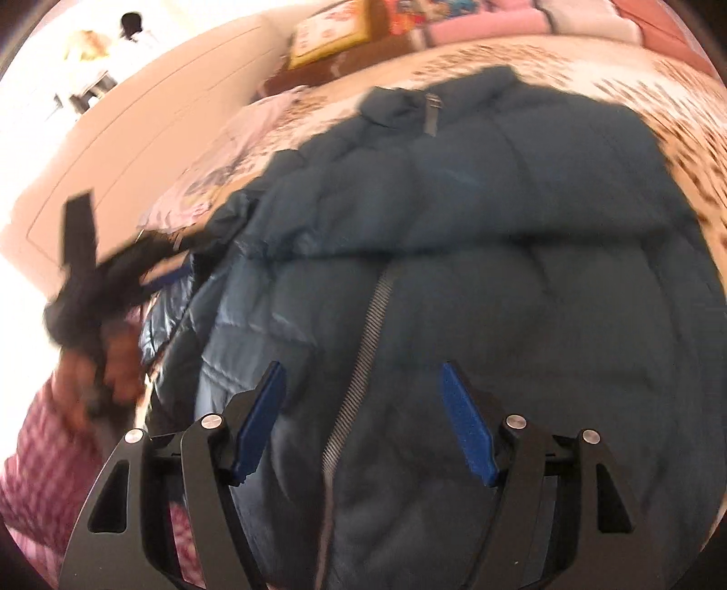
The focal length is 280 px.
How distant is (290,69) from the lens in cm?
80.5

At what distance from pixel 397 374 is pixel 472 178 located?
139 millimetres

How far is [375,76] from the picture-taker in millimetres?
585

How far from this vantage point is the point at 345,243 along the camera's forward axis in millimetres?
219

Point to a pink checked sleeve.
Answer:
(41,454)

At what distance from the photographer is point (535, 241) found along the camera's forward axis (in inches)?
6.17

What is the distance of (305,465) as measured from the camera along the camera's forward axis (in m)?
0.16

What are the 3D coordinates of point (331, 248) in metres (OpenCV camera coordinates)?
(-0.023, -0.040, 0.228)

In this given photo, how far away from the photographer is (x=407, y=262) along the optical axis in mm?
202

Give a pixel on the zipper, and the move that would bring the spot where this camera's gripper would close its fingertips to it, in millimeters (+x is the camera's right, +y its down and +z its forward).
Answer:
[359,363], offset (-1, 6, 50)

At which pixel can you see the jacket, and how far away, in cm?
(500, 226), 15.7 cm

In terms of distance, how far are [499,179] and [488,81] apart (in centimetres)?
26.7

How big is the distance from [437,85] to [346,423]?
0.46 metres

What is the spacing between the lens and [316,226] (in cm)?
23.3

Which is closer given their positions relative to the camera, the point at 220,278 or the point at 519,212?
the point at 519,212

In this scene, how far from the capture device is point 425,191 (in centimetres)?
18.9

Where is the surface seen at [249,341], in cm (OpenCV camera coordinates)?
(-9.6, 3.9, 23.1)

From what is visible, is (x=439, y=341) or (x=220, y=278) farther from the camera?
(x=220, y=278)

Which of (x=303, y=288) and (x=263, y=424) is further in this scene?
(x=303, y=288)

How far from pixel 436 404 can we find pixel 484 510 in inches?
2.69

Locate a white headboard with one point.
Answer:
(113,135)
